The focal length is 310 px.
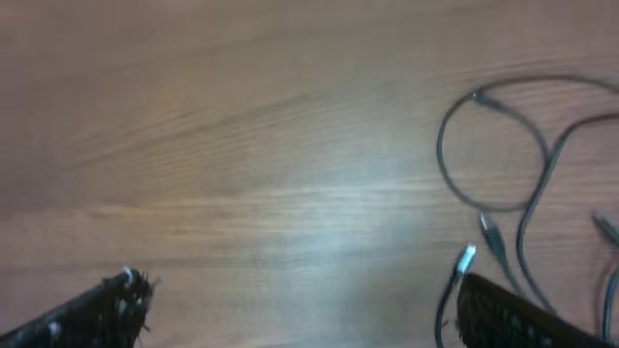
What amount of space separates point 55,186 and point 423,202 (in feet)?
1.637

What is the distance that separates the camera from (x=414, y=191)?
13.61 inches

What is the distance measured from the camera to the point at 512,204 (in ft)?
1.061

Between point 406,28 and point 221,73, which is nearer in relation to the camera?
point 406,28

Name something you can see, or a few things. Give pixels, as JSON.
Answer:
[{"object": "cables", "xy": [504, 174]}]

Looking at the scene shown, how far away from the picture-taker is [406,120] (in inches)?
14.42

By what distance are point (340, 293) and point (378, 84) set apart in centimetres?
24.8

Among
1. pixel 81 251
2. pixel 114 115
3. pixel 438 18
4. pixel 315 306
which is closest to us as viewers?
pixel 315 306

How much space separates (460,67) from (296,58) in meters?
0.203

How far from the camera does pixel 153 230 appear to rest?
0.399 metres

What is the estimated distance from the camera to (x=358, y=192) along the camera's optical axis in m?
0.358

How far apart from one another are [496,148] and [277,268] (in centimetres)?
27.6

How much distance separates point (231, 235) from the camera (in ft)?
1.236

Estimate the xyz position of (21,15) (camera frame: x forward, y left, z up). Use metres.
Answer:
(0.546, 0.499, 0.275)

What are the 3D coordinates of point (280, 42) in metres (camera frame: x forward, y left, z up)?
(0.426, 0.036, 0.178)

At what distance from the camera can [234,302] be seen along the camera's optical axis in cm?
35.8

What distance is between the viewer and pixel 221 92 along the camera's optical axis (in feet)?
1.399

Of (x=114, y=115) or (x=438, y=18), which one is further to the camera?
(x=114, y=115)
